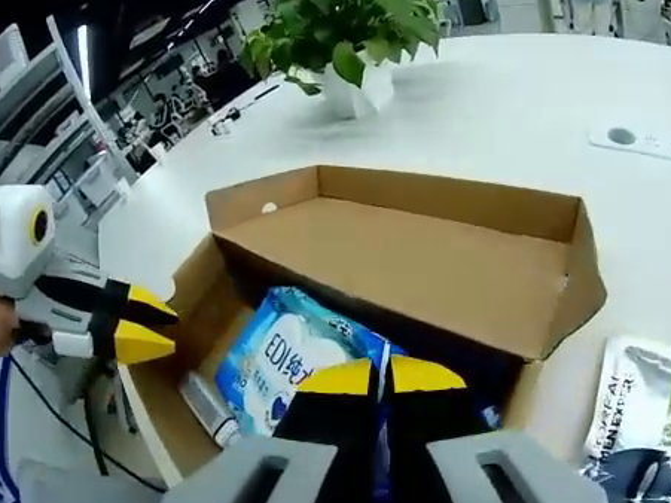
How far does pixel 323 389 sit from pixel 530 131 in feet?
1.32

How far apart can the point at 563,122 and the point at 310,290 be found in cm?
38.8

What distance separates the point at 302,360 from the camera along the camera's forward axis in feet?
0.54

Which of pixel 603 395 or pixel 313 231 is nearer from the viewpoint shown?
pixel 603 395

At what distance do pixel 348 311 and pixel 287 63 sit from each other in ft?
1.50

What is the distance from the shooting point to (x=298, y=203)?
1.202 ft

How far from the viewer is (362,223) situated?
0.28 meters

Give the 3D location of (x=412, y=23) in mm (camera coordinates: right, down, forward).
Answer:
(113, -367, 396)

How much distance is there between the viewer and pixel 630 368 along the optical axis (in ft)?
0.42

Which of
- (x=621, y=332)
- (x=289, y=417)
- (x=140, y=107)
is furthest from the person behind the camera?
(x=140, y=107)

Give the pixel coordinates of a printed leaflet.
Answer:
(670, 420)

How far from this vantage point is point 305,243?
246mm

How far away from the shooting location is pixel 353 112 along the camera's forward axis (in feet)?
1.84

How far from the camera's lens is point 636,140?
0.759ft

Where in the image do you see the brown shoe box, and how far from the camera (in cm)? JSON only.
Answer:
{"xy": [395, 261], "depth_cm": 20.5}

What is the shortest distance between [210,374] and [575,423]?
318mm

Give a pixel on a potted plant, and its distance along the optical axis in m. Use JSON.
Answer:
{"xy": [347, 36], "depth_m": 0.419}

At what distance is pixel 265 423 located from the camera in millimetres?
158

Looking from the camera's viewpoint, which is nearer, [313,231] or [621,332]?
[621,332]

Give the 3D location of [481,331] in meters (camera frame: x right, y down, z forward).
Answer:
(0.064, 0.037, 0.127)
